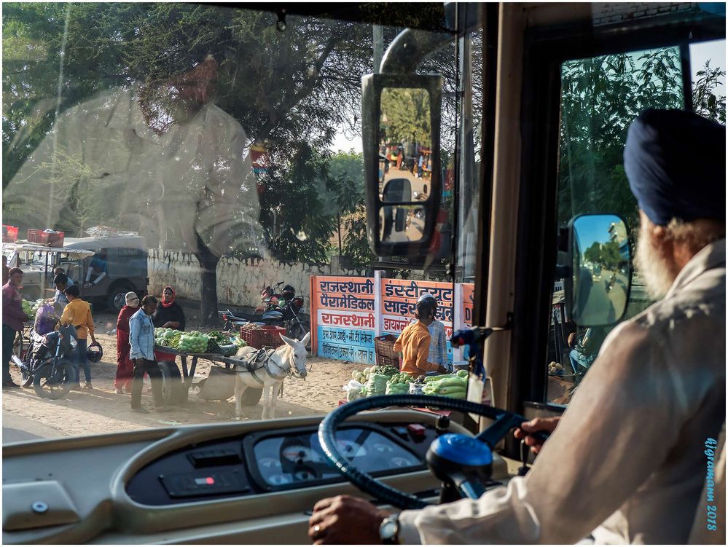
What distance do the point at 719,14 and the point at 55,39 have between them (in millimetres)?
10139

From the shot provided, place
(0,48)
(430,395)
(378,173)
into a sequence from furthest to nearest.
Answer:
(378,173) → (430,395) → (0,48)

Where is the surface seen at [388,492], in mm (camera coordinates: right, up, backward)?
(37, -327, -1090)

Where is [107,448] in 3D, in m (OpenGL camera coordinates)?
(-0.54, -0.37, -1.54)

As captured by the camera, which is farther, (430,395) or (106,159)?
(106,159)

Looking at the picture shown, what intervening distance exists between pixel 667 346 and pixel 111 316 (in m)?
11.4

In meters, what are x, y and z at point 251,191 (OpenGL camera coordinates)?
(-1.70, 1.24, -11.02)

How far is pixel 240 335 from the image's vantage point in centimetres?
1040

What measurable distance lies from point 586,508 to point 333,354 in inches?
369

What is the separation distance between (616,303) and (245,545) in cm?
81

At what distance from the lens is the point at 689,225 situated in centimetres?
101

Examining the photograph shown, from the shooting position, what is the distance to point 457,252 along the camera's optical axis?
1.70m

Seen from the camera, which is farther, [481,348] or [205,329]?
[205,329]

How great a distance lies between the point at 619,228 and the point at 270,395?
7806 millimetres

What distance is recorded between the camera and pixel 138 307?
8.71 m

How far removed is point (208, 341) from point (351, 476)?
8322 millimetres

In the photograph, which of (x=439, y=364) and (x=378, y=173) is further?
(x=439, y=364)

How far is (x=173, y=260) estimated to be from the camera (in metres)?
11.6

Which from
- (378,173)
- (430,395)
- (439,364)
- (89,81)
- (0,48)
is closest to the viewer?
(0,48)

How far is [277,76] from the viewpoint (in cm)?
1018

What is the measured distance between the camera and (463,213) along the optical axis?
1.70 metres

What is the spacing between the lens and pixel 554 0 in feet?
4.74

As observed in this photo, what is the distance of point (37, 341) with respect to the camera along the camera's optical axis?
28.6ft
